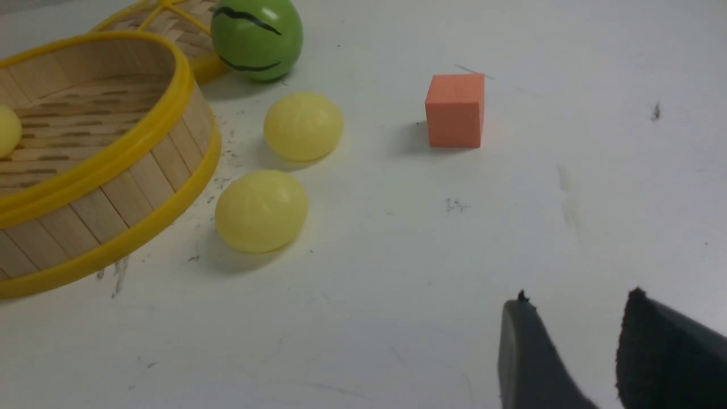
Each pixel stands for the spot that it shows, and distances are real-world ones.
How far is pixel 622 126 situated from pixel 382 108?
167mm

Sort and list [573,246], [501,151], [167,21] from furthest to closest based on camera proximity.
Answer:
[167,21], [501,151], [573,246]

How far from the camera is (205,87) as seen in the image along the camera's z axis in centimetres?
46.7

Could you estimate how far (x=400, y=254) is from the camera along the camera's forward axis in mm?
289

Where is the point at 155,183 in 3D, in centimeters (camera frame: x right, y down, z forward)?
(-13.7, -1.9, 32.5)

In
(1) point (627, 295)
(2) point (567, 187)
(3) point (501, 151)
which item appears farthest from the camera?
(3) point (501, 151)

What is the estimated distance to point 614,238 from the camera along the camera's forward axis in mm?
268

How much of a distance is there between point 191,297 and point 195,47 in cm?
26.8

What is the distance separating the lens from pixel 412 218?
1.005 ft

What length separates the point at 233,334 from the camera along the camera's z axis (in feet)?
0.89

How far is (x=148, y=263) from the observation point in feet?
1.06

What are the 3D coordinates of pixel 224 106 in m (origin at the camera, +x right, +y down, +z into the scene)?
(-0.128, -0.092, 0.441)

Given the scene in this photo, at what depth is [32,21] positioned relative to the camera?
699 mm

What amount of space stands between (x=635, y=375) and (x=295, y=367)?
0.18m

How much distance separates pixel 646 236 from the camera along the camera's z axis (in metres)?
0.27

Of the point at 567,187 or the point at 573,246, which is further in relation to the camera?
the point at 567,187

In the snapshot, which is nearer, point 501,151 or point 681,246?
point 681,246

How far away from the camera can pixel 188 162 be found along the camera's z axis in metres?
0.34

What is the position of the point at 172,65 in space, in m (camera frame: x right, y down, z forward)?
(-0.153, -0.113, 0.391)

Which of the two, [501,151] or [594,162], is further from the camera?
[501,151]

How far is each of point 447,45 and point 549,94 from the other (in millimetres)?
114

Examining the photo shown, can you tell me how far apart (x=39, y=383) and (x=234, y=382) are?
112 mm

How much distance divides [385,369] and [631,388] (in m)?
0.15
